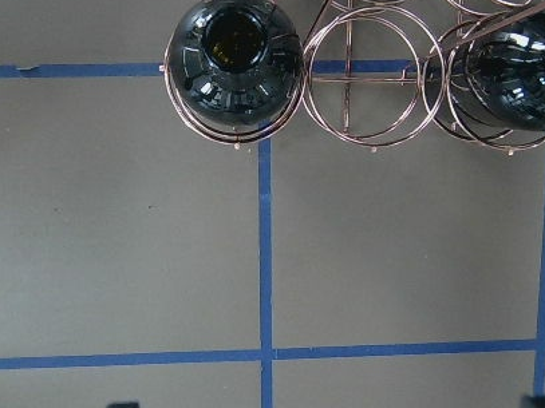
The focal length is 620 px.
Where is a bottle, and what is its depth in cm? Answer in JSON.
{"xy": [233, 63], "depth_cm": 23.6}
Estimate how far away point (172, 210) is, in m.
0.502
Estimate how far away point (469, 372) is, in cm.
53.9
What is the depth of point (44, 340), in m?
0.513
